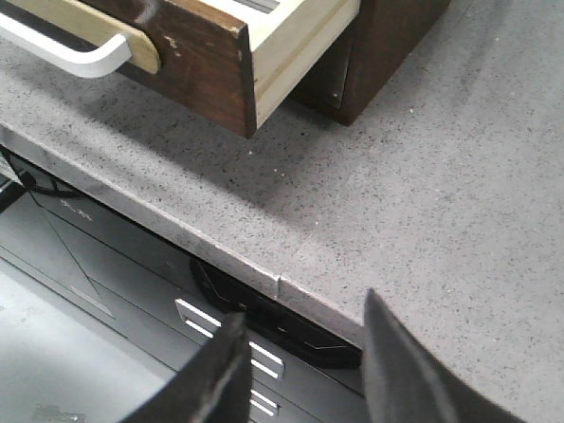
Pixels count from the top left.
how far forward along the tool axis is the drawer at (232, 57) relative to the finger tips
In millimeters, please. Answer in a sentence.
That'd be 151mm.
Left of the end effector or right of it, where's the drawer at (232, 57)? Tell me briefly.
Left, judging by the image.
